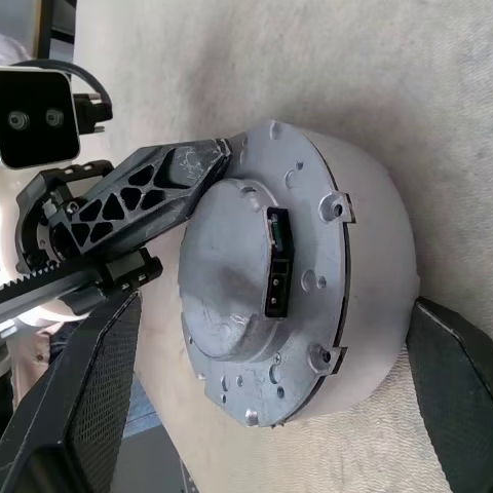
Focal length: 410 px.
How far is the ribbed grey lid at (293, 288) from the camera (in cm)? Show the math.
Physical size ~ 8.1 cm
Edges: (253, 427), (336, 140)
Apparent size = sqrt((336 - 253)**2 + (427 - 140)**2) = 299 px
Depth = focal length * physical size / apparent size = 410 * 8.1 / 299 = 11.1 cm
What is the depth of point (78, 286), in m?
0.151
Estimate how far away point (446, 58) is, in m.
0.101
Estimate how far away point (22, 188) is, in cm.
17.3
